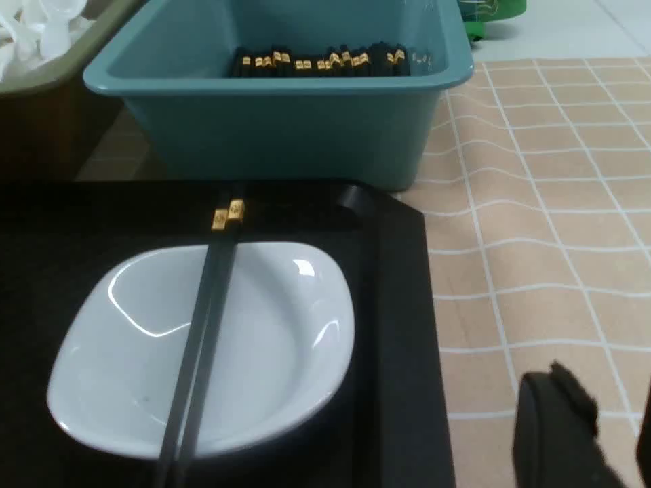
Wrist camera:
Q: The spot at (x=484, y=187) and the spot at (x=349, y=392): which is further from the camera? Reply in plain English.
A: Looks like the spot at (x=484, y=187).
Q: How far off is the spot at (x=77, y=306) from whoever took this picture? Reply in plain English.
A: 0.345 m or so.
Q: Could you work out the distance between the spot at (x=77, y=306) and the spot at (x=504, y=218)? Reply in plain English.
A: 0.257 m or so.
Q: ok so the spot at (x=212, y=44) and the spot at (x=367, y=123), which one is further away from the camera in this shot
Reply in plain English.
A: The spot at (x=212, y=44) is farther.
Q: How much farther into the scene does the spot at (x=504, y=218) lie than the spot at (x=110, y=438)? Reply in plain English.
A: Close to 0.150 m.
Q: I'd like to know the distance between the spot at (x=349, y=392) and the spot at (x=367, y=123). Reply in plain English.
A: Looks like 0.165 m.
